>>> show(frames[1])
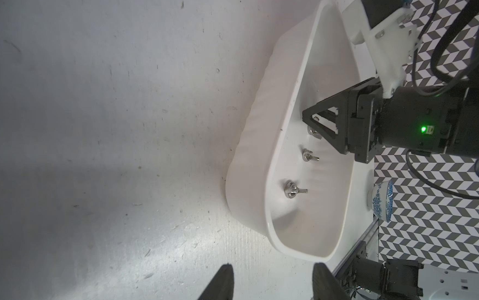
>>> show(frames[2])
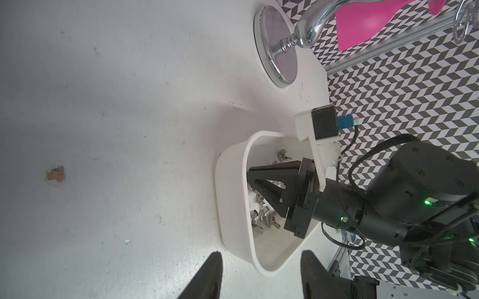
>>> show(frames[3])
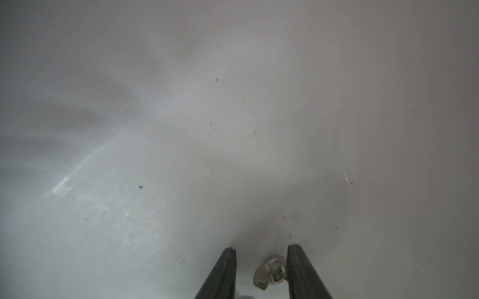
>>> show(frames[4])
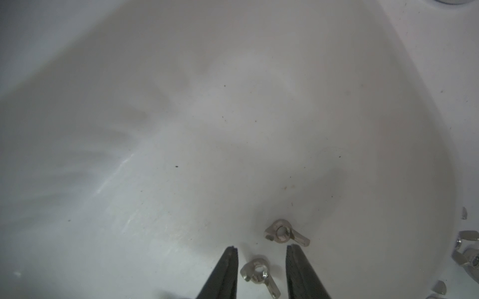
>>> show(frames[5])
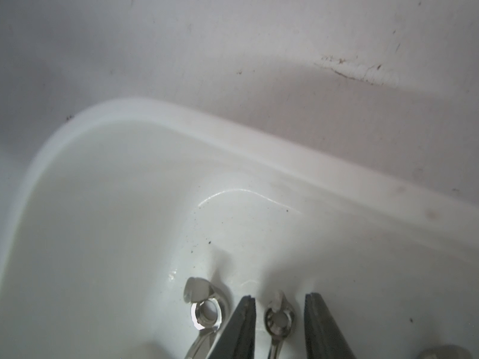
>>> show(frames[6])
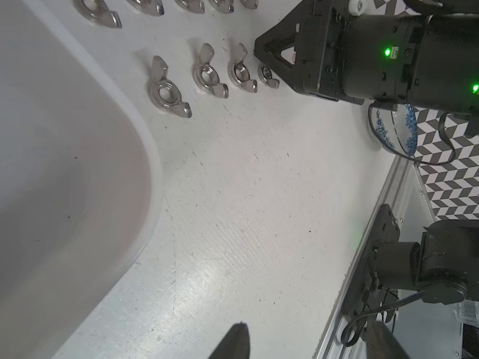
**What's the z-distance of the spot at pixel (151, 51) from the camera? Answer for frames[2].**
Around 17.5 cm.

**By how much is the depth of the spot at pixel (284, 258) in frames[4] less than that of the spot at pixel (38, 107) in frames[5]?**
5.3 cm.

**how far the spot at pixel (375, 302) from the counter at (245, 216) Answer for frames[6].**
Around 23.6 cm.

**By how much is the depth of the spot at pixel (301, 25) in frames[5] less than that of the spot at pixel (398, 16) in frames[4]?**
3.1 cm.

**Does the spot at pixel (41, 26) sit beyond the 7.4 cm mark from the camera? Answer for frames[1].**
Yes.

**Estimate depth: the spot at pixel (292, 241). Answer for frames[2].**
Around 26.0 cm.

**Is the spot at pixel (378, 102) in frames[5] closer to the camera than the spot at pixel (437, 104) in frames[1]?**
Yes.

